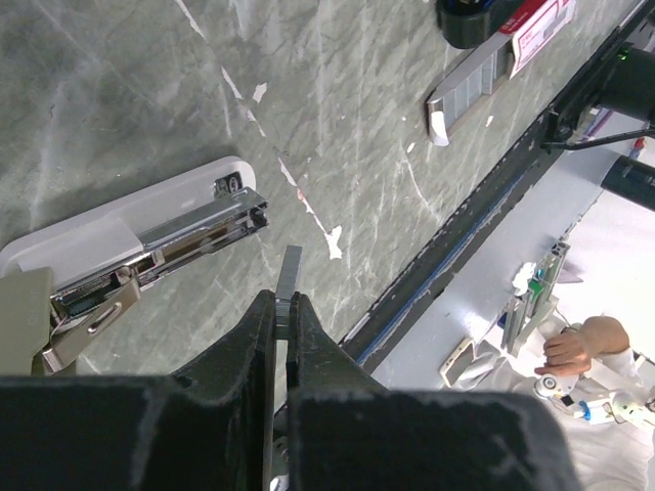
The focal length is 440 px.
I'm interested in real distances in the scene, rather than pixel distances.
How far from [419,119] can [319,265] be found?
0.382ft

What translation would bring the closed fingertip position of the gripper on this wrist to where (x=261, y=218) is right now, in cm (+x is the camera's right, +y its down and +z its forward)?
(-1.4, -3.0, 3.7)

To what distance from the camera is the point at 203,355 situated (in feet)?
0.29

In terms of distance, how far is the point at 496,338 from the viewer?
108.3 cm

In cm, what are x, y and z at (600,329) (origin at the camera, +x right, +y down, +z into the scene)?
(69.0, 21.4, 114.7)

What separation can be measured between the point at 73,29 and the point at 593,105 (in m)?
0.53

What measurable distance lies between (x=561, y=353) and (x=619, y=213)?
0.91 metres

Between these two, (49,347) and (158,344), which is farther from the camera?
(158,344)

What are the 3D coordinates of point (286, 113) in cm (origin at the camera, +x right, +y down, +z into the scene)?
(-2.0, -6.2, 20.7)

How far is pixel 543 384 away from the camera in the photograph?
111.5cm

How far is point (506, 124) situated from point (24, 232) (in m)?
0.38

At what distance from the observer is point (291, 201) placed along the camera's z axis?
0.801 feet

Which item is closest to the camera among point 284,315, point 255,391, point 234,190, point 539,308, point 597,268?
point 255,391

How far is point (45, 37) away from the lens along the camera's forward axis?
0.12 meters

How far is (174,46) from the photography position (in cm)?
15.3

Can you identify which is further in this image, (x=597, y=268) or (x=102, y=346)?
(x=597, y=268)

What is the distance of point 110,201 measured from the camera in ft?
0.55

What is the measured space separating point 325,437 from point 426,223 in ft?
1.22

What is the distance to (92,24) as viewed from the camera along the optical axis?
0.430 ft

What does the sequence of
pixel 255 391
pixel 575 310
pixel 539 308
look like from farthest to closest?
pixel 575 310, pixel 539 308, pixel 255 391

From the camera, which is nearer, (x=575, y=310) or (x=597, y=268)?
(x=597, y=268)

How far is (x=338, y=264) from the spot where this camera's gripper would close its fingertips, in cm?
17.3

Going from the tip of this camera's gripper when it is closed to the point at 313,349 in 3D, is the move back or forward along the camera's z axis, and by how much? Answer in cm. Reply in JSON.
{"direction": "back", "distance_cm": 5.5}

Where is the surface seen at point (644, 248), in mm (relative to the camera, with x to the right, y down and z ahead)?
(1237, 10, 1776)

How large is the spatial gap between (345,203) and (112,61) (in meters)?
0.17

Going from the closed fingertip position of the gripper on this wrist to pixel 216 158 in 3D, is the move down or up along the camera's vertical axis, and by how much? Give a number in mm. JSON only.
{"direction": "up", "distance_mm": 57}

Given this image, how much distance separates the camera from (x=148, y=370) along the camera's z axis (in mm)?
235
